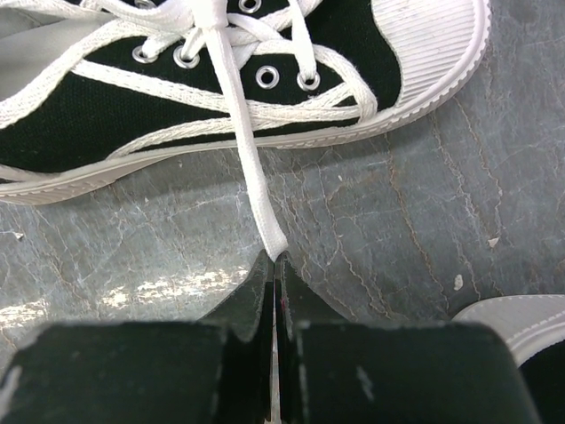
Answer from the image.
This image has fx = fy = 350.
Are the camera and the point at (354, 276) separated by more than 10 in?
No.
Give me the range from the camera to the point at (561, 257). Tell me briefly.
Roughly 7 in.
Work out how much farther the point at (377, 69) lies from the camera than the point at (182, 377) does. Tell me briefly.
My estimate is 4 in.
How far away does the point at (533, 82) sit from the point where this was shot? Tell me briefly.
The depth is 7 in.
What is the distance between the camera and the point at (394, 114)? Tell me briefly.
The camera is 6 in from the point at (394, 114).
Find the distance between the point at (354, 276) and the point at (182, 377). Tell me briefly.
Best guess: 6 in.
Find the depth of the point at (186, 273). Tell me briefly.
Its depth is about 7 in.
